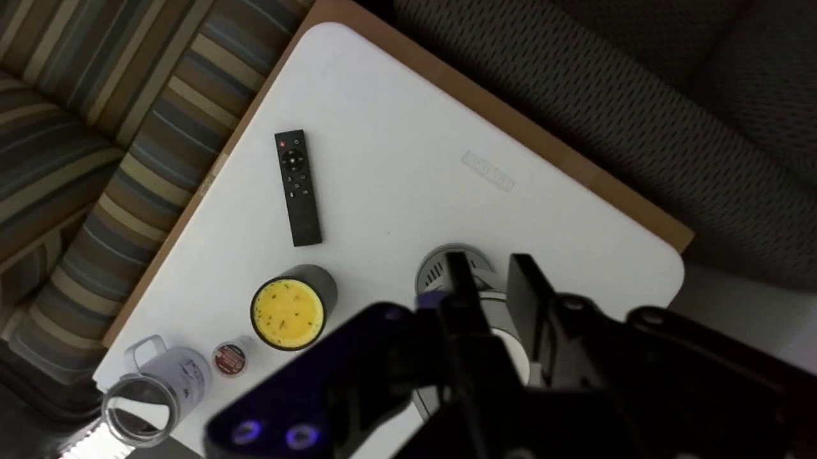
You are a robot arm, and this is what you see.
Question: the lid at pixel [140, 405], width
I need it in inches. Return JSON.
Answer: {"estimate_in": 3.4}

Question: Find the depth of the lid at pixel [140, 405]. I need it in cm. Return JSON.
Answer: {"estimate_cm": 55.3}

